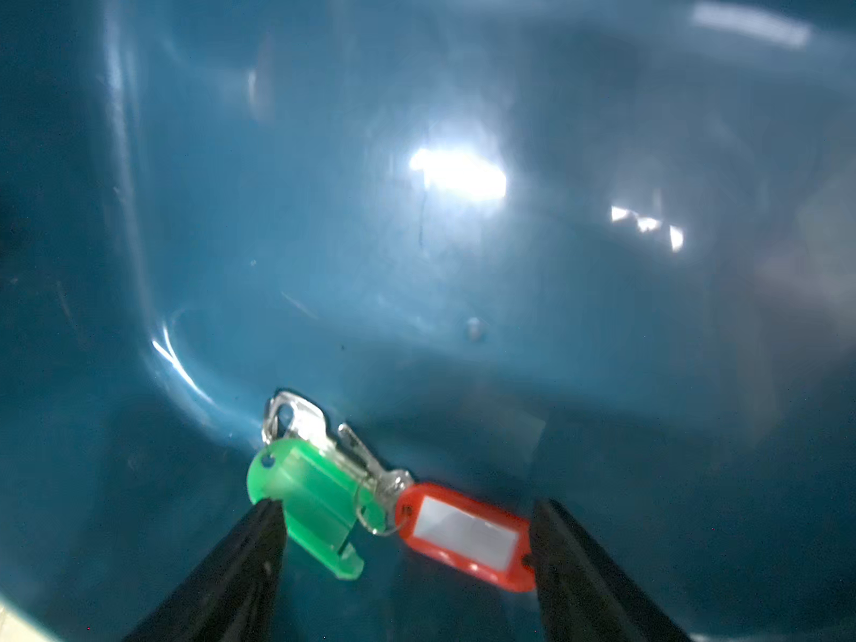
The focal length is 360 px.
**A tight bounding box around the red plastic tag at pixel (466, 533) must grow to also include the green plastic tag at pixel (303, 496). Which side edge has to be pushed outward, the right or left one?**
left

**To shift a digital zoom from framing the green plastic tag at pixel (303, 496) to framing the red plastic tag at pixel (466, 533), which horizontal direction must the view pan in the image, left or right?**
right

